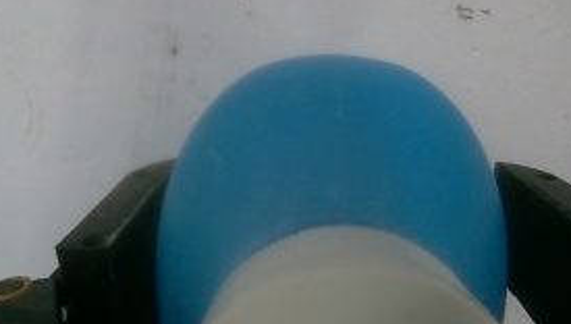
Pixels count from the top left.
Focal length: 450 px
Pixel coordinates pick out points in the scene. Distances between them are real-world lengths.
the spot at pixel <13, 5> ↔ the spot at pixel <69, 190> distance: 9.1 cm
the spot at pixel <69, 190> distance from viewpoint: 22.6 cm
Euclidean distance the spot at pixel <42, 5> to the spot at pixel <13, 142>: 6.8 cm
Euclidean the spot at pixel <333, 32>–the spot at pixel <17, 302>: 17.7 cm
